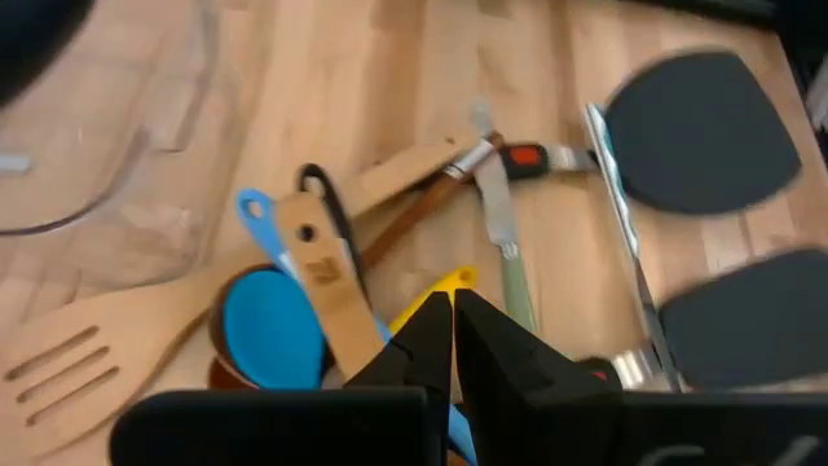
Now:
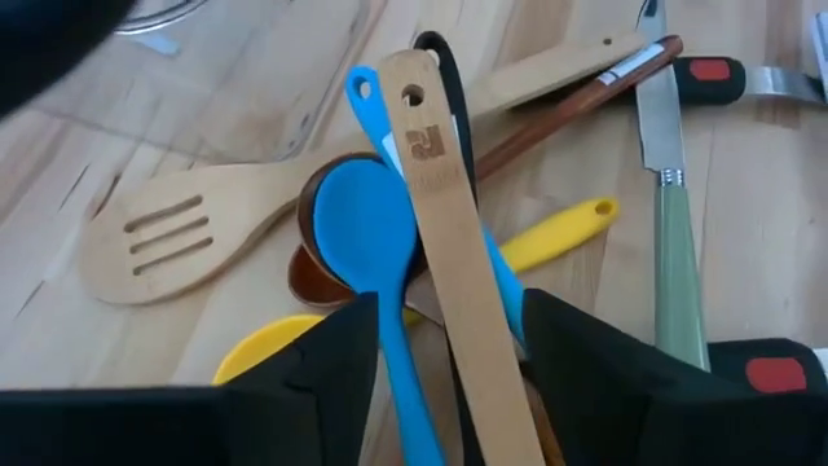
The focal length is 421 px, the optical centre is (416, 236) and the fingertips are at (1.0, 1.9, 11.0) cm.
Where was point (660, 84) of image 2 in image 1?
[492, 172]
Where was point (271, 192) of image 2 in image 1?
[175, 311]
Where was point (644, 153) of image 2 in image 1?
[489, 231]
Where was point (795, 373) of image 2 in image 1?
[601, 381]
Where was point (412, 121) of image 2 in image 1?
[309, 254]
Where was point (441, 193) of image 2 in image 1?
[342, 310]
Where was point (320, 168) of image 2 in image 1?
[224, 285]
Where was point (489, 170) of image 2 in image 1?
[373, 261]
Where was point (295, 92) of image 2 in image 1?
[179, 203]
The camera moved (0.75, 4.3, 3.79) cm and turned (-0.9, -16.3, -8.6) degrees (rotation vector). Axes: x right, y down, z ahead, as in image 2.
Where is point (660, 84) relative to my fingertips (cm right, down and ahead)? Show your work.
Same point in image 1: (492, 172)
Lens distortion: small
Without the rotation = (492, 172) rotated by (0.9, 16.3, 8.6) degrees = (637, 181)
Parallax in y = 181 - 84 = 97 px
Pixels from centre = 181 - 236 = -55 px
Depth = (focal length * move down - pixels from centre * move ahead) / parallax = (421 * 4.3 - (-55) * 3.79) / 97 = (1810.3 - (-208.45)) / 97 = 2018.75 / 97 = 20.8 cm
Right of the camera: about 12.2 cm
Down from the camera: about -7.6 cm
Offset = (right, down, depth) - fingertips = (12.2, -7.6, 20.8) - (1.0, 1.9, 11.0) = (11.2, -9.5, 9.8) cm
Between the fingers? no
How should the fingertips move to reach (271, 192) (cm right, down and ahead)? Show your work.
Same point in image 1: (175, 311)
Lens distortion: small
Without the rotation = (175, 311) rotated by (0.9, 16.3, 8.6) degrees = (308, 272)
Parallax in y = 272 - 192 = 80 px
Pixels from centre = 272 - 236 = 36 px
Depth = (focal length * move down - pixels from centre * move ahead) / parallax = (421 * 4.3 - 36 * 3.79) / 80 = (1810.3 - 136.44) / 80 = 1673.86 / 80 = 20.9 cm
Right of the camera = (x - centre x) * depth / focal length = (271 - 416) * 20.9 / 421 = -7.2 cm
Down from the camera = (y - centre y) * depth / focal length = (192 - 236) * 20.9 / 421 = -2.2 cm
Offset = (right, down, depth) - fingertips = (-7.2, -2.2, 20.9) - (1.0, 1.9, 11.0) = (-8.2, -4.1, 9.9) cm
Between the fingers? no
